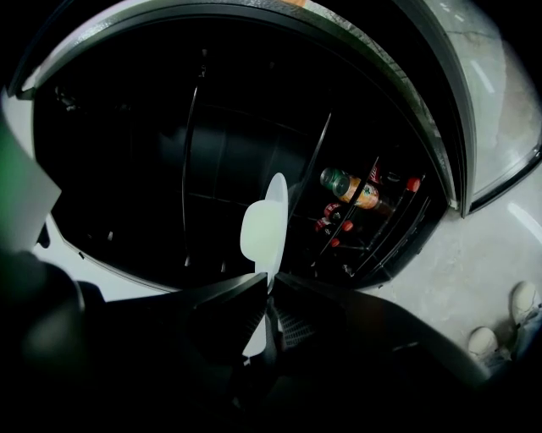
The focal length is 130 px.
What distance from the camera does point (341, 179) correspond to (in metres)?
0.26

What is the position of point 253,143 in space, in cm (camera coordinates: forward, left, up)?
(32.3, 5.1, 19.4)

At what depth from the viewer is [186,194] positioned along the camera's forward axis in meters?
0.16

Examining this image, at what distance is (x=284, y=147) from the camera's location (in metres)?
0.34

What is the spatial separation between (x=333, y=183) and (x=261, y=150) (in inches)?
8.37

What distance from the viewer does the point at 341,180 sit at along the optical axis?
260 millimetres

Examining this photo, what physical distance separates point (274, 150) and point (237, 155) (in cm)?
10.6

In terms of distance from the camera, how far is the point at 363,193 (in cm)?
23.9

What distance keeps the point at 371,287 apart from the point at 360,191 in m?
0.28

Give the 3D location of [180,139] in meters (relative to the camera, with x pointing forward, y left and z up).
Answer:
(0.284, 0.257, 0.211)

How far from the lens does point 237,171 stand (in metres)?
0.36

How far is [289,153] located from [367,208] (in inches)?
10.12

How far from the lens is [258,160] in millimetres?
350

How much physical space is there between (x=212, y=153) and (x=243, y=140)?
96 mm

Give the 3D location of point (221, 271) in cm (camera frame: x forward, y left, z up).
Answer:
(21.1, 9.2, -10.6)

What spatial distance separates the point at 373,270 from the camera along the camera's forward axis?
0.32 m

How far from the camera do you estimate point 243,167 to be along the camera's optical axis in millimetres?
356
